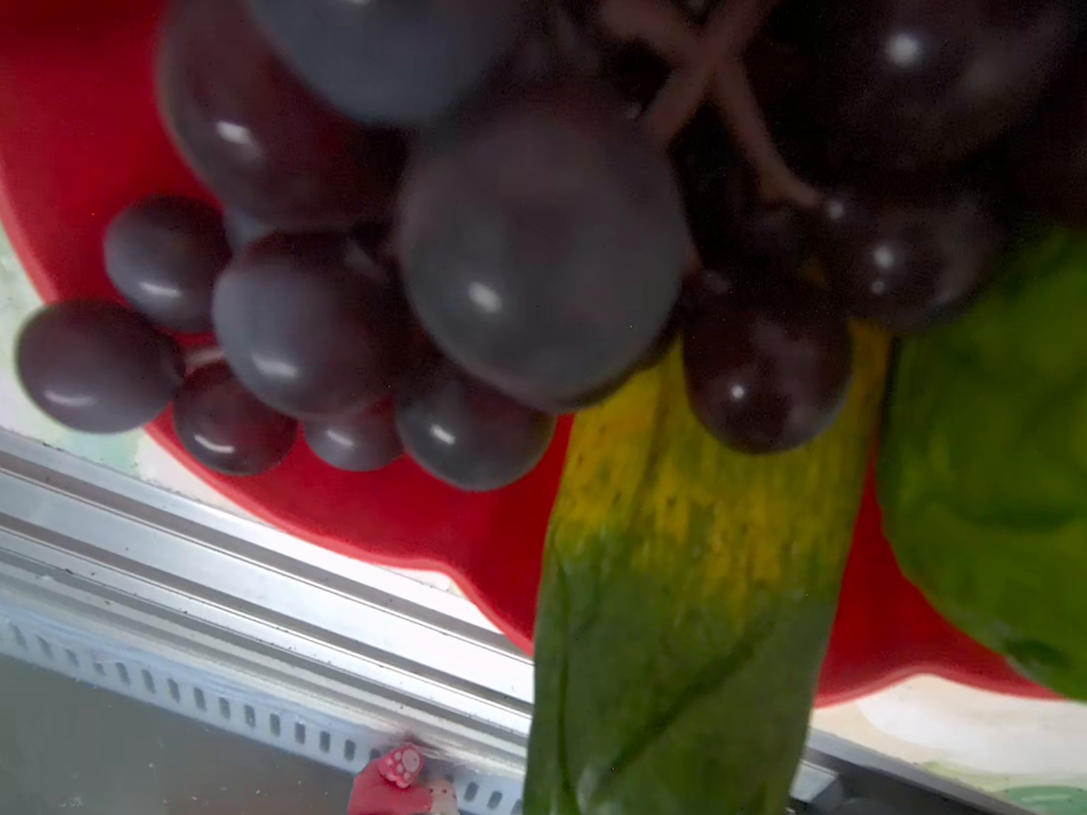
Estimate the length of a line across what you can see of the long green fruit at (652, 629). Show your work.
Actual size ≈ 4.0 cm
Edges: (538, 603), (820, 668)
Apparent size = √((820 − 538)² + (668 − 603)²) = 289 px
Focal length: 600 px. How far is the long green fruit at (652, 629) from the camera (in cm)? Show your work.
Depth = focal length × actual size ÷ apparent size = 600 × 4.0 ÷ 289 = 8.3 cm
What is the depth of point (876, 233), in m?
0.053
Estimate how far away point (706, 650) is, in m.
0.077
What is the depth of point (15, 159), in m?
0.080
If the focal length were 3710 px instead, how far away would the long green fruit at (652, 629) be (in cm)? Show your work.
Depth = focal length × actual size ÷ apparent size = 3710 × 4.0 ÷ 289 = 51.3 cm
